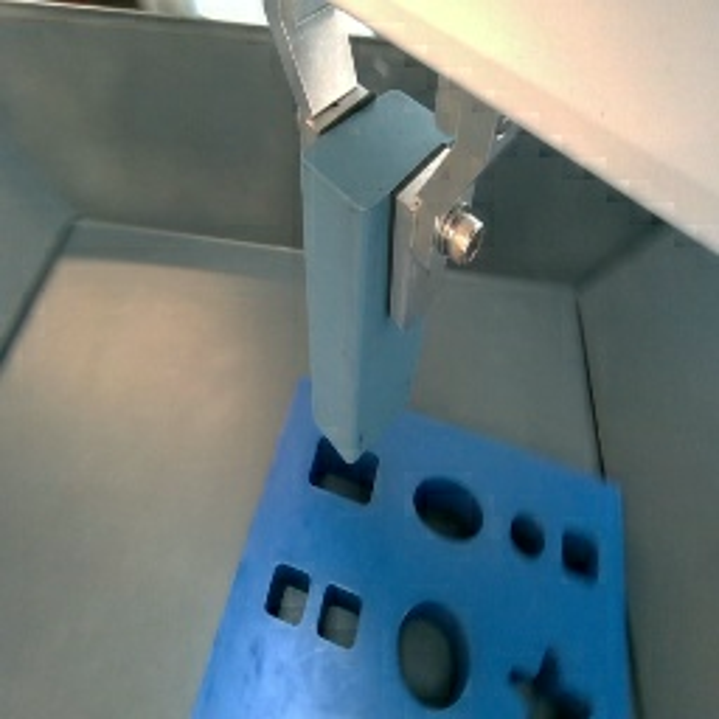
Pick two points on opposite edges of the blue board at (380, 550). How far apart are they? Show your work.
Actual span ≈ 23.7 cm
Endpoints: (245, 550), (622, 550)
Span in pixels = 622 - 245 = 377 px
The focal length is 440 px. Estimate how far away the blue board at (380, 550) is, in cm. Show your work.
Depth = focal length × actual span / span in pixels = 440 × 23.7 / 377 = 27.7 cm
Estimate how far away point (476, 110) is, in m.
0.09
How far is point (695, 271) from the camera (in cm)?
33.2
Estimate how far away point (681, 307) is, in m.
0.33
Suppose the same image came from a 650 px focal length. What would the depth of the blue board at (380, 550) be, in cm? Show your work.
Depth = focal length × actual span / span in pixels = 650 × 23.7 / 377 = 40.9 cm
